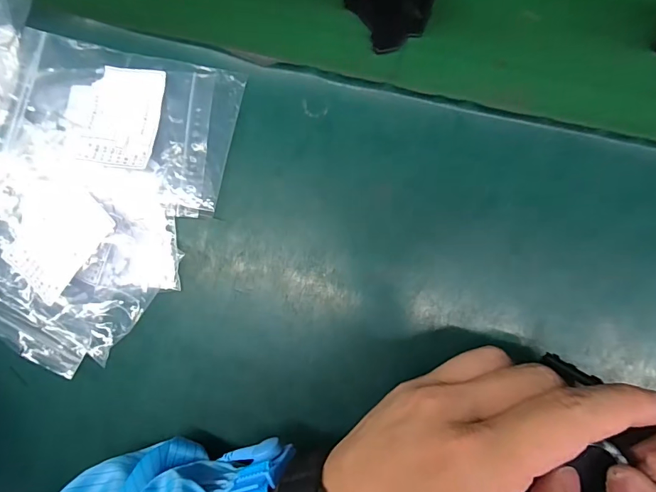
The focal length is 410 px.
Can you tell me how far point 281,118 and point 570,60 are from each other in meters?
0.187

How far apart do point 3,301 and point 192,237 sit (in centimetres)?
13.8

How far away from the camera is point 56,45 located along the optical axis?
0.265 meters

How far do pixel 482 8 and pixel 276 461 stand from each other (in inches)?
11.89

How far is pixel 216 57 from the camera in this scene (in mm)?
270

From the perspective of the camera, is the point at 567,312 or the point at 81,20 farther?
the point at 81,20

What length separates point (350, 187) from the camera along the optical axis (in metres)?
0.261

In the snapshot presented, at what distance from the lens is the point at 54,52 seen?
0.265m

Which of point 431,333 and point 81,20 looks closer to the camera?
point 431,333

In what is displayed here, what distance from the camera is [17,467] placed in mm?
263

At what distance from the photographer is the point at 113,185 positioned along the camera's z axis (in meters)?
0.261

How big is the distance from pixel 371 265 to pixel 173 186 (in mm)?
137

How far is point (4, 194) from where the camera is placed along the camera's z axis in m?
0.258

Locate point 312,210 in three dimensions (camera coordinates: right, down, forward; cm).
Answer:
(-1.1, -2.3, 26.2)

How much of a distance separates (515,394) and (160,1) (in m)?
0.328

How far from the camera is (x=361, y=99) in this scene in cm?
26.1

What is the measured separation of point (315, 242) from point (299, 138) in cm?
6.8

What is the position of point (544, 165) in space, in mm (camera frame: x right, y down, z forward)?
(130, -49, 255)

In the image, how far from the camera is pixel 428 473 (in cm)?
15.2

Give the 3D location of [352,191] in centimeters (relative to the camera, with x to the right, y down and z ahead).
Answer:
(1.5, -3.5, 26.1)
